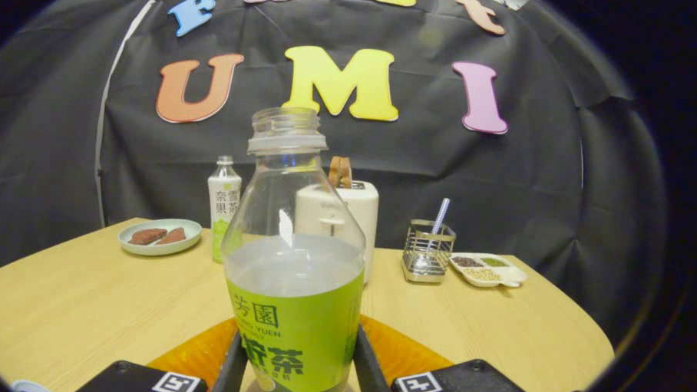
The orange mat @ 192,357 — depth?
approximately 71mm
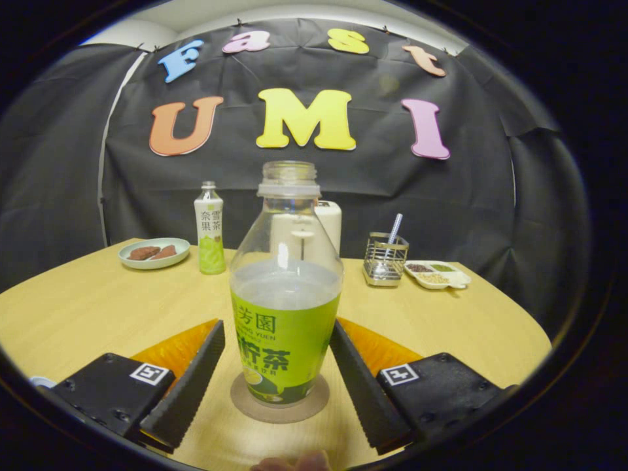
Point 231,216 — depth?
approximately 652mm
